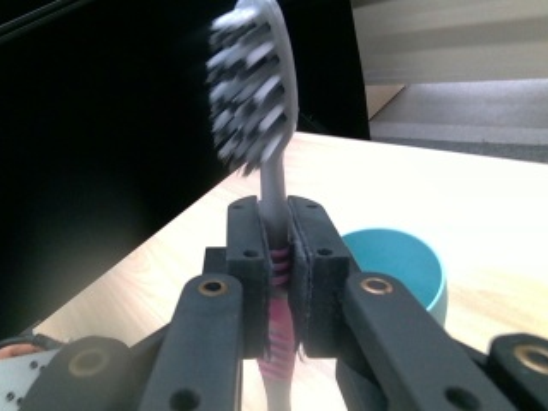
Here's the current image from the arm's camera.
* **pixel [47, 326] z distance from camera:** 48 cm.
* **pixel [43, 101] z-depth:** 100 cm.
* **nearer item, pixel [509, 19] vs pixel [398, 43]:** Pixel [509, 19].
